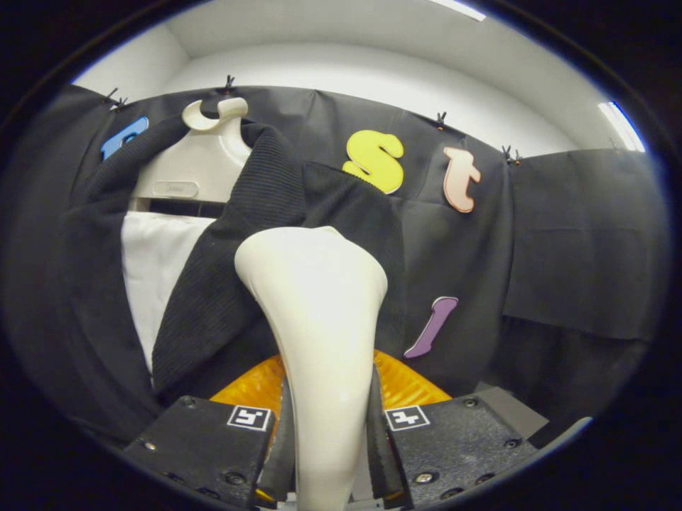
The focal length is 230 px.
**Question:** What distance is the spot at pixel (334, 102) from the camera at?
a) 0.927 metres
b) 0.584 metres
**Answer:** b

**Question:** Compare the depth of the spot at pixel (508, 150) and the spot at pixel (379, 137); which is closer to the camera?
a) the spot at pixel (508, 150)
b) the spot at pixel (379, 137)
**Answer:** b

**Question:** Depth estimate for the spot at pixel (457, 316), please.
a) 0.758 metres
b) 1.454 metres
**Answer:** a

**Question:** Find the depth of the spot at pixel (478, 190).
a) 0.718 metres
b) 1.148 metres
**Answer:** a

**Question:** From this vantage point, how far off is the spot at pixel (471, 273)?
a) 0.199 metres
b) 0.744 metres
c) 0.385 metres
**Answer:** b

**Question:** Find the depth of the spot at pixel (474, 147).
a) 2.748 metres
b) 5.393 metres
c) 1.400 metres
d) 0.713 metres
**Answer:** d

**Question:** what's the real distance the spot at pixel (478, 190) to the spot at pixel (457, 316)
a) 0.536 metres
b) 0.382 metres
c) 0.751 metres
d) 0.273 metres
**Answer:** a

